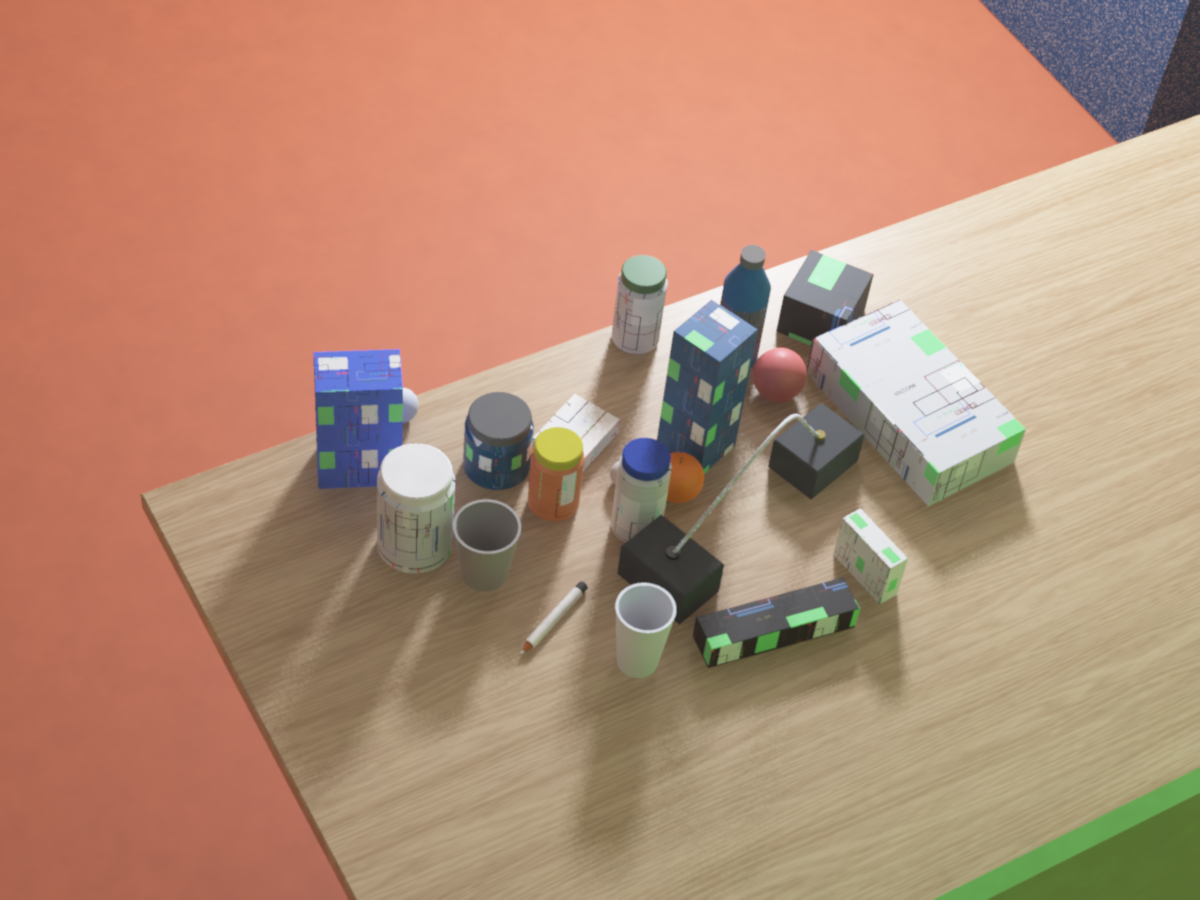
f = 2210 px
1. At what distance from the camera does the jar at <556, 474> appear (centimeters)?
252 centimetres.
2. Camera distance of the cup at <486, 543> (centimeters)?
254 centimetres.
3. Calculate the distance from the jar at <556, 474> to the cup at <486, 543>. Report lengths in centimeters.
11 centimetres.
